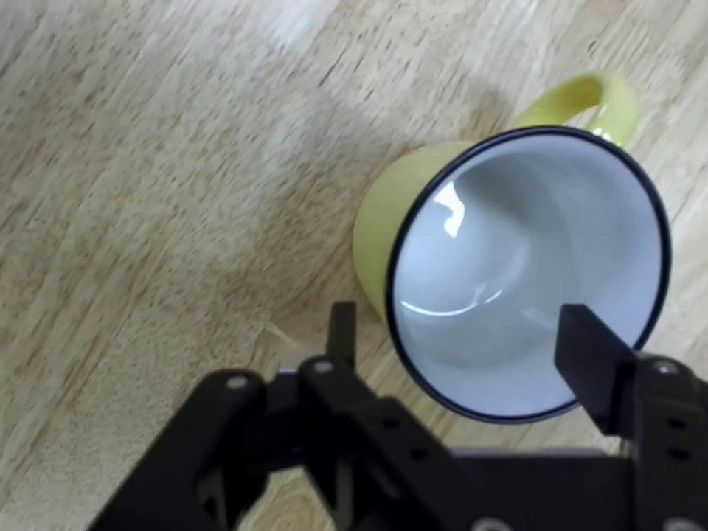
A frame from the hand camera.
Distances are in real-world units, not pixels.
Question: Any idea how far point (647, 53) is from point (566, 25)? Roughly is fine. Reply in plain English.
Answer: Estimated: 4cm.

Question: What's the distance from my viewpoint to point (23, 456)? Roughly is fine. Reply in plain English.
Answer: Looks like 23cm.

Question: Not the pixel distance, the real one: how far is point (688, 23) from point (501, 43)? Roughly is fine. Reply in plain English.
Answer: It's about 10cm.

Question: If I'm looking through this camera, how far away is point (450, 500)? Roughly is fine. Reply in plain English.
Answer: Looks like 7cm.

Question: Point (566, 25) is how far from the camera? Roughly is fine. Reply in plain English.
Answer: Around 24cm.

